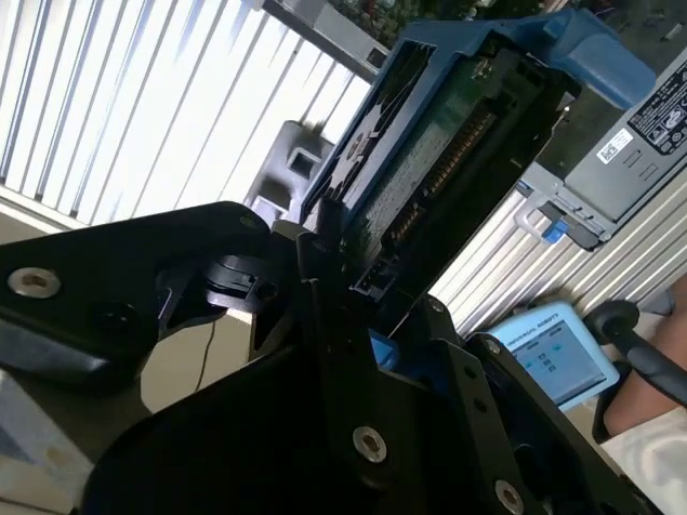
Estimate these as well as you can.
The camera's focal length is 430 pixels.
**Question:** I want to know how far the disk located at (431,140) is from the surface at (639,91). Use a full sentence.
**Answer:** The disk located at (431,140) and the surface at (639,91) sit about 0.049 metres from each other.

**Question:** Check if the surface at (134,159) is closer to camera than the disk located at (431,140). Write 1 for yes and 0 for no.
**Answer:** 0

**Question:** What's the camera depth reading for the surface at (476,312)? Use a full sentence.
**Answer:** The distance from the camera to the surface at (476,312) comes out to 0.604 metres.

**Question:** How far back from the lens is the surface at (395,486)? Use a full sentence.
**Answer:** Looking through the camera, the surface at (395,486) is about 0.067 metres away.

**Question:** The surface at (636,411) farther than the surface at (639,91) by? Use a full sentence.
**Answer:** The distance from the camera to the surface at (636,411) minus the distance to the surface at (639,91) comes out to 0.652 metres.

**Question:** Is the surface at (14,225) further back in the scene than the surface at (626,382)? Write 1 for yes and 0 for no.
**Answer:** 0

**Question:** what is distance between the surface at (626,382) and the surface at (134,159)
Use a full sentence.
**Answer:** The 3D distance between the surface at (626,382) and the surface at (134,159) comes to 0.862 metres.

**Question:** What's the as-the-crow-flies distance from the surface at (476,312) to the surface at (14,225)? Use a full sentence.
**Answer:** The straight-line distance between the surface at (476,312) and the surface at (14,225) is 0.611 metres.

